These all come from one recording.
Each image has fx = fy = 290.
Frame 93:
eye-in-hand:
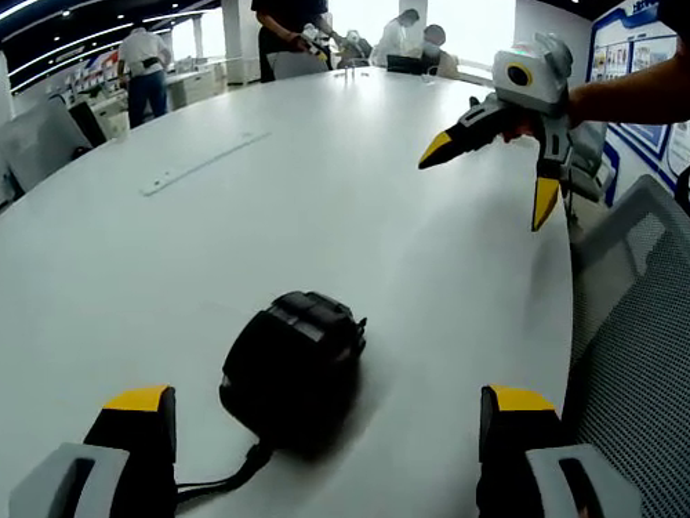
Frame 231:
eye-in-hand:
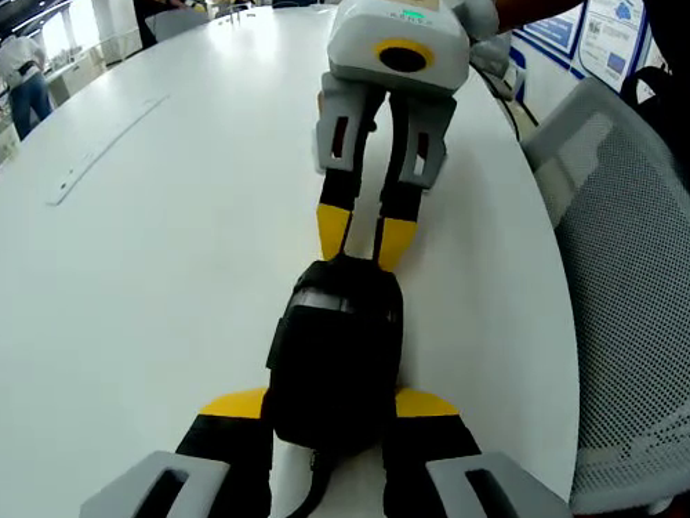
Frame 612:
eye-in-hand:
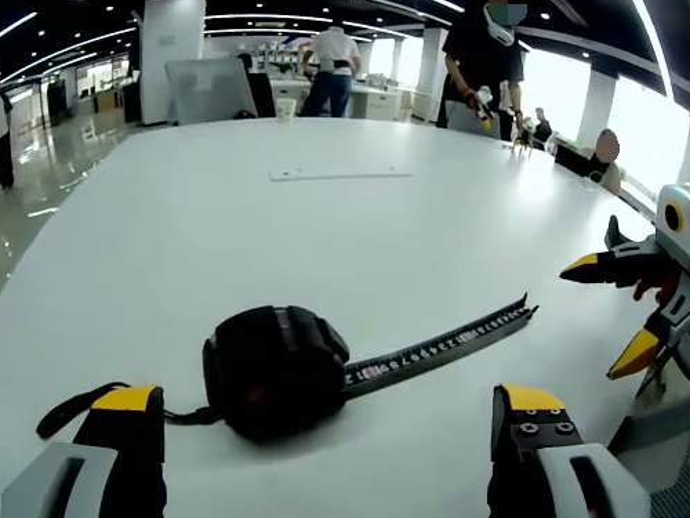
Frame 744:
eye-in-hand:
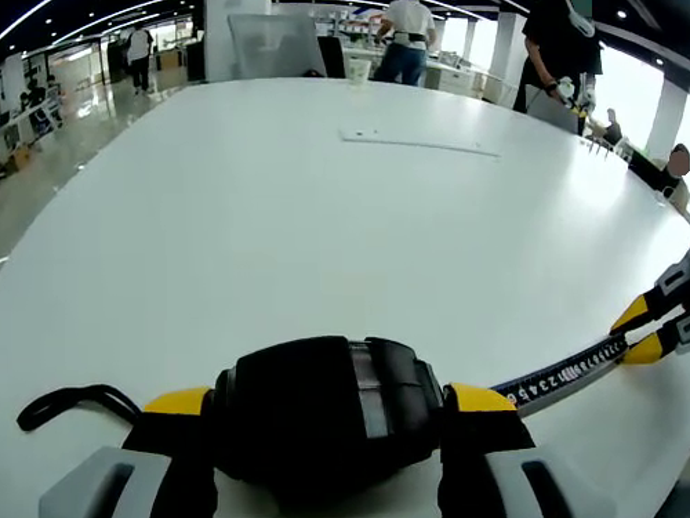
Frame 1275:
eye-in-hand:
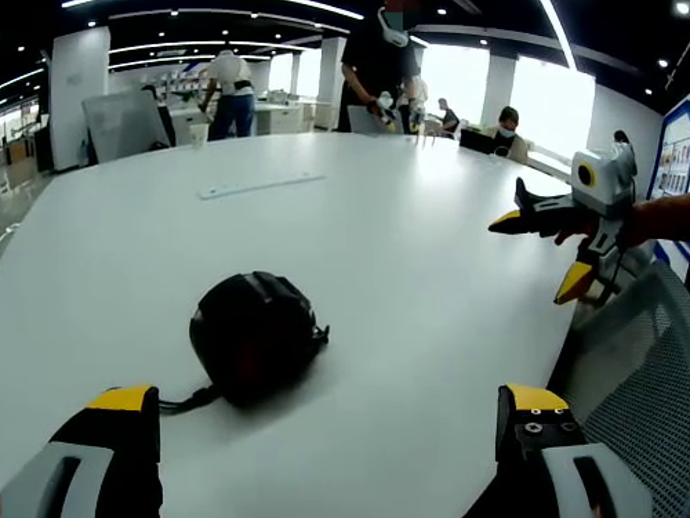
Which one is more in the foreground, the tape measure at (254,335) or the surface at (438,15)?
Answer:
the tape measure at (254,335)
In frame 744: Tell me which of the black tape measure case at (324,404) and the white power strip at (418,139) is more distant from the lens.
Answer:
the white power strip
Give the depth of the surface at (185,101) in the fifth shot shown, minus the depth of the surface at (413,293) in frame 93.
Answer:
387.1 cm
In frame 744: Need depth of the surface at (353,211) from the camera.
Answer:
28.1 cm
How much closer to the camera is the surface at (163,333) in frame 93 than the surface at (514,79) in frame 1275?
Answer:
345.6 cm
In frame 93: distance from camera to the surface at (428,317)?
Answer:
23.9 cm
